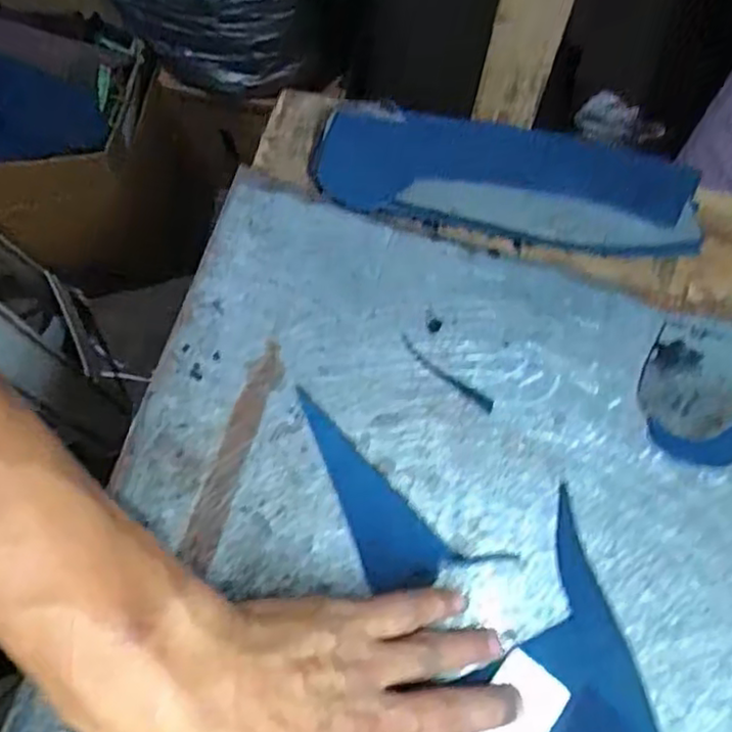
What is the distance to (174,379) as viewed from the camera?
374mm

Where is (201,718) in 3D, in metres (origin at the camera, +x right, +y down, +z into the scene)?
(-0.051, 0.109, 0.218)

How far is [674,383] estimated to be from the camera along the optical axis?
0.38 m

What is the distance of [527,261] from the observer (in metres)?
0.41

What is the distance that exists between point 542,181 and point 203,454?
250mm

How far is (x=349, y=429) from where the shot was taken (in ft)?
1.21

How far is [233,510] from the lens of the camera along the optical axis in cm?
34.7

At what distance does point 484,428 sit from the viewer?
372 mm

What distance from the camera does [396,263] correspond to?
0.40 metres

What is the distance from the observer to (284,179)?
427mm

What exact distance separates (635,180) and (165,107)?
1.07m

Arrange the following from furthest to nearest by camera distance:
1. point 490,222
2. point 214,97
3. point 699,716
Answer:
point 214,97, point 490,222, point 699,716

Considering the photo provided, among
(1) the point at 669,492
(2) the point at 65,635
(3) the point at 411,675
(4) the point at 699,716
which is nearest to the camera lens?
(2) the point at 65,635

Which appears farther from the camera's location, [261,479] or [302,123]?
[302,123]

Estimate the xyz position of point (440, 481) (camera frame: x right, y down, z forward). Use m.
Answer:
(0.038, 0.059, 0.361)

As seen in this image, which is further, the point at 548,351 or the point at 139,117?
the point at 139,117

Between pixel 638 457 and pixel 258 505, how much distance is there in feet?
0.65

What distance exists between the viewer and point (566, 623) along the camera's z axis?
0.34 metres

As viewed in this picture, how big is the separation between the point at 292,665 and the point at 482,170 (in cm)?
29.8

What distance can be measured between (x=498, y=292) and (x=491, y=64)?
0.440 feet

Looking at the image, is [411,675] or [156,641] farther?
[411,675]

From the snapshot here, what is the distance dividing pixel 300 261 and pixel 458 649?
22.0cm

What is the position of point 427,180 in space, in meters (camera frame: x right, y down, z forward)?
(0.036, -0.109, 0.414)
